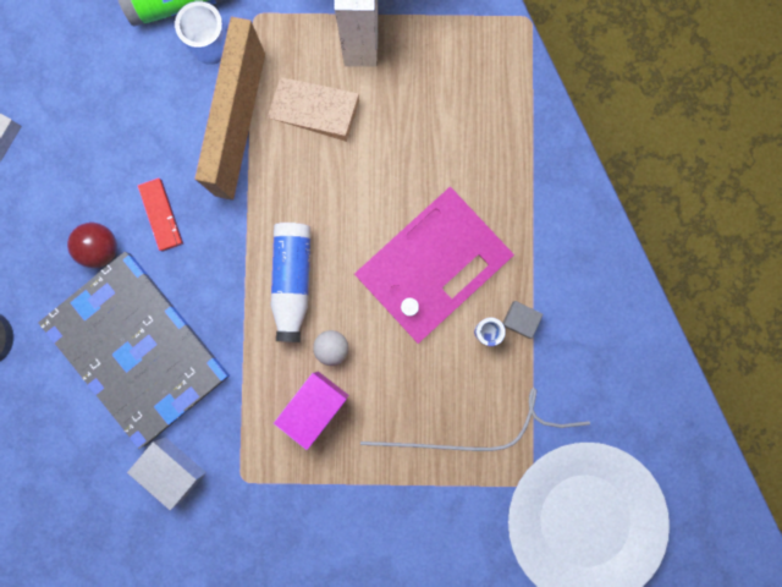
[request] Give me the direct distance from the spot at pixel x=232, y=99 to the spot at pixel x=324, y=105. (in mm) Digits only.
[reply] 126
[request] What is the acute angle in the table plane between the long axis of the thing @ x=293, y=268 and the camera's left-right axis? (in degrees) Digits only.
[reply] 88
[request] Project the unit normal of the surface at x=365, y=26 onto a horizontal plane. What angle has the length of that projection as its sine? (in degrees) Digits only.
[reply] 90
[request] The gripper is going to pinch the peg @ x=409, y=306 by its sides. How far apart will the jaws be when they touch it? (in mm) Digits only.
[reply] 20
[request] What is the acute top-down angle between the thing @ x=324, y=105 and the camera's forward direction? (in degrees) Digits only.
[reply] 72
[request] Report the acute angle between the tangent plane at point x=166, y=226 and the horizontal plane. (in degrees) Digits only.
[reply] 1
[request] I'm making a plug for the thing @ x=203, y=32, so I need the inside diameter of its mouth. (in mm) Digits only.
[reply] 47
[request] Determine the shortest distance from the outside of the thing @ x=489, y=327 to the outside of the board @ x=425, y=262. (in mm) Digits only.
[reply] 32
